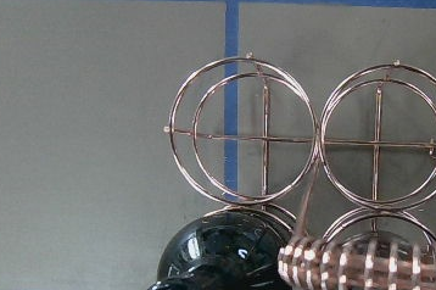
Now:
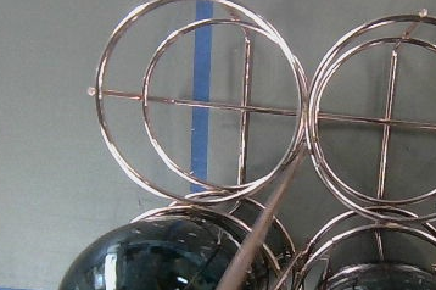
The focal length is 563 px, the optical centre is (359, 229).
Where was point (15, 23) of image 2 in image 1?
[85, 83]
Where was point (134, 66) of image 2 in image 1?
[178, 111]
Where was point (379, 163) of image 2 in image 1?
[372, 175]
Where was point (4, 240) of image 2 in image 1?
[77, 254]
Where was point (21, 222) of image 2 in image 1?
[90, 238]
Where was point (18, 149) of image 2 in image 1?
[88, 180]
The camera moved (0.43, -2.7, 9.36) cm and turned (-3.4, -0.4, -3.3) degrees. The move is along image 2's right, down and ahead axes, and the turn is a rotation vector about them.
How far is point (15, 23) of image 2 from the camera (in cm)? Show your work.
Match in image 1: (85, 83)
Lens distortion: small
Without the rotation = (85, 83) rotated by (3.4, 0.4, 3.3) degrees = (95, 32)
Shift in x = 95 - 15 = 80 px
Pixels from centre = 95 - 359 = -264 px
Depth = (focal length · move right - pixels from centre · move ahead) / shift = (563 · 0.43 - (-264) · 9.36) / 80 = (242.09 - (-2471.04)) / 80 = 2713.13 / 80 = 33.9 cm
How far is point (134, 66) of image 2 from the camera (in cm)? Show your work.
Match in image 1: (178, 111)
Lens distortion: small
Without the rotation = (178, 111) rotated by (3.4, 0.4, 3.3) degrees = (188, 66)
Shift in x = 188 - 134 = 54 px
Pixels from centre = 188 - 359 = -171 px
Depth = (focal length · move right - pixels from centre · move ahead) / shift = (563 · 0.43 - (-171) · 9.36) / 54 = (242.09 - (-1600.56)) / 54 = 1842.65 / 54 = 34.1 cm
